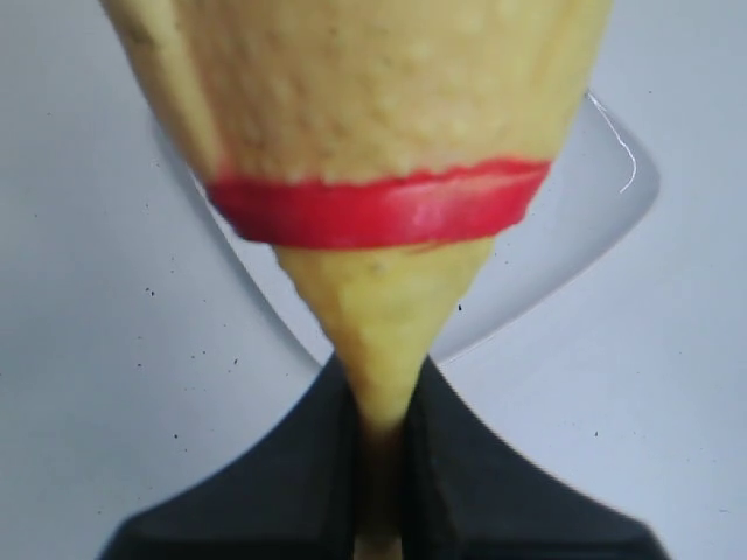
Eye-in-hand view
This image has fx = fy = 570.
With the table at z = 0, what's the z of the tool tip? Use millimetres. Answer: 195
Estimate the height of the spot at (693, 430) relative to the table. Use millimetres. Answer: 0
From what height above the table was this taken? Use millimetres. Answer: 319
